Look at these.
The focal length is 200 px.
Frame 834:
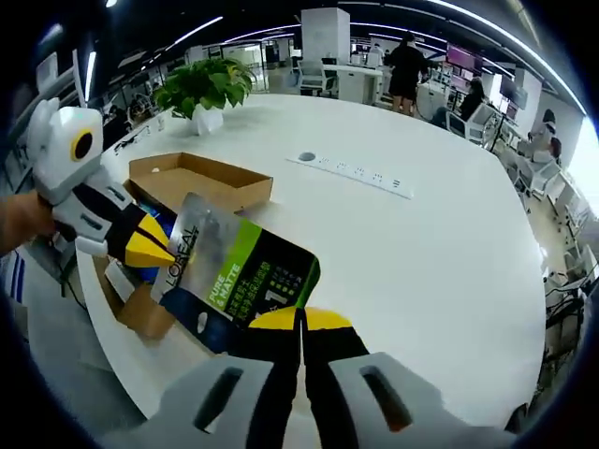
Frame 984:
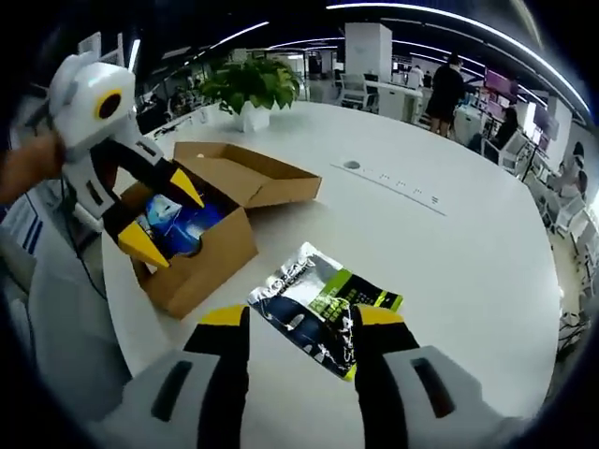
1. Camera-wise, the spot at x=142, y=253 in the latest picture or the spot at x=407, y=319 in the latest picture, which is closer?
The spot at x=142, y=253 in the latest picture.
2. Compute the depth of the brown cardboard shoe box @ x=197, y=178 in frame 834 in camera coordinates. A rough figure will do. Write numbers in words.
Thirty-eight centimetres.
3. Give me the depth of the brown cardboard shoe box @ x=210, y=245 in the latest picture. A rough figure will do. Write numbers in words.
Twenty centimetres.
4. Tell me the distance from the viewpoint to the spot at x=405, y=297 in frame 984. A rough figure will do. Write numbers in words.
Twenty-two centimetres.
